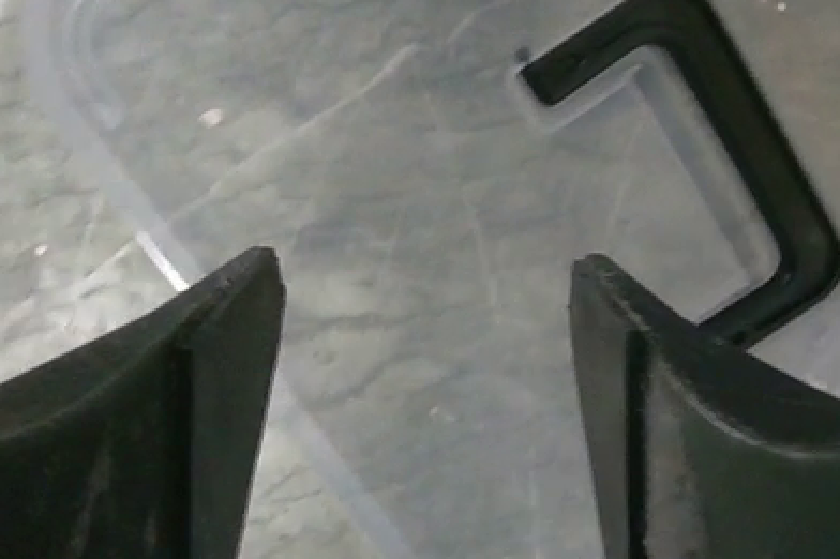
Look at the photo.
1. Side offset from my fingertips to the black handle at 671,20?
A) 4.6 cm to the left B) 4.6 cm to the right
B)
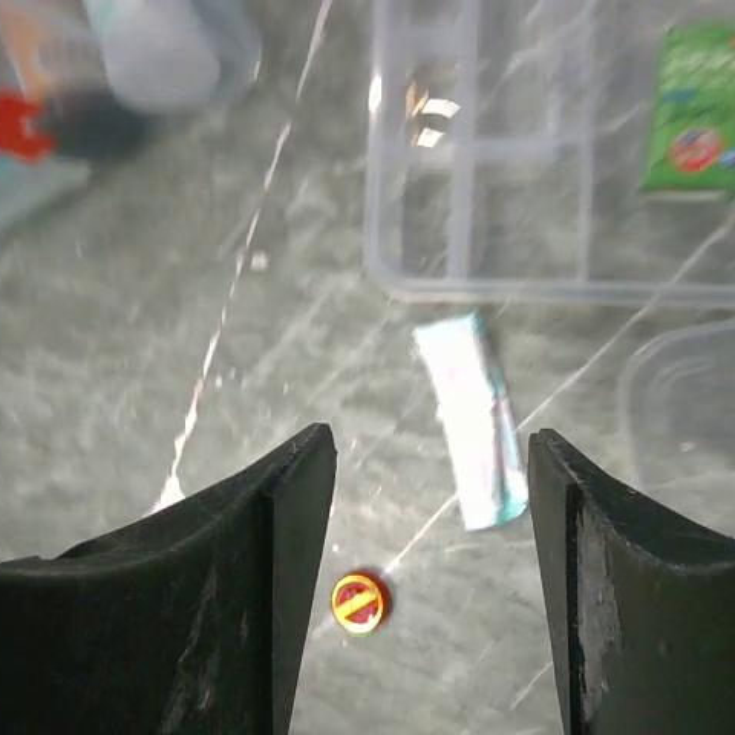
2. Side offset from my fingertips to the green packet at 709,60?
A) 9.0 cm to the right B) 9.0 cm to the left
A)
